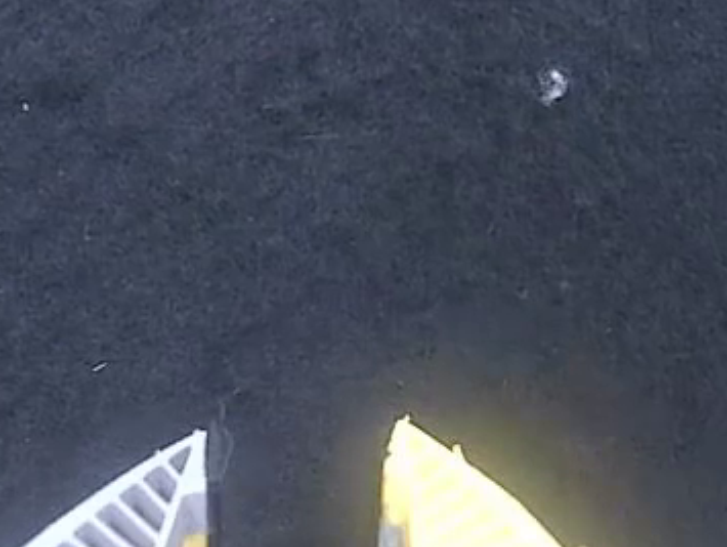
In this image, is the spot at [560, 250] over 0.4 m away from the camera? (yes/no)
no
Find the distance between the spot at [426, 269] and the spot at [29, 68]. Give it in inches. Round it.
4 in
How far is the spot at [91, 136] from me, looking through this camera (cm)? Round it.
20 cm
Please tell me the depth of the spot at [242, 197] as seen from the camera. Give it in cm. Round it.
20 cm
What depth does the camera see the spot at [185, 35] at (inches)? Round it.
8 in
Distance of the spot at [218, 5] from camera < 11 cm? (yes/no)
no
